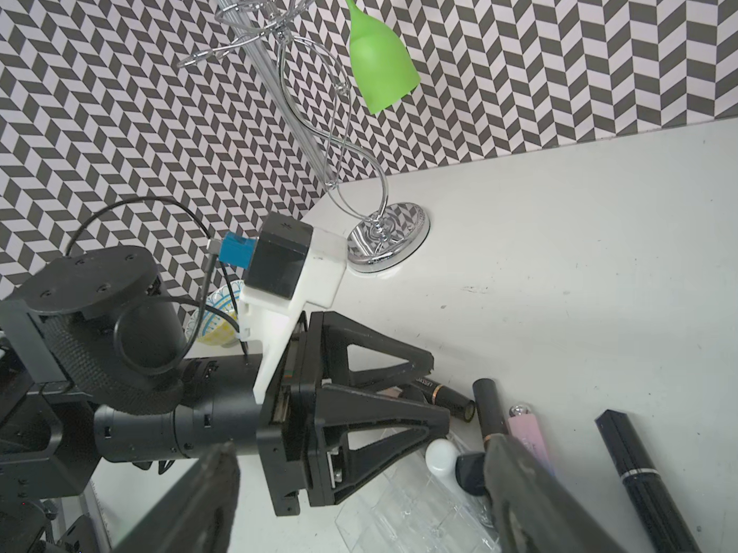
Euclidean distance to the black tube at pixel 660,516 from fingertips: 22.4 centimetres.
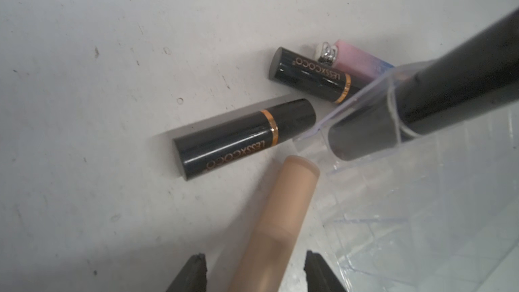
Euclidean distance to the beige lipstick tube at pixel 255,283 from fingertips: 1.4 centimetres.
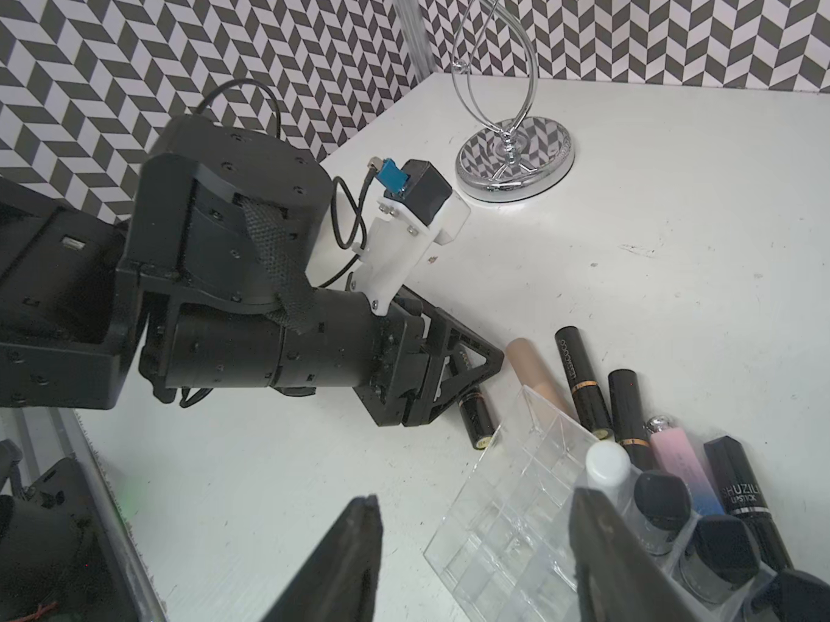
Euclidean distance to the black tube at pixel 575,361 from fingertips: 22.5 centimetres.
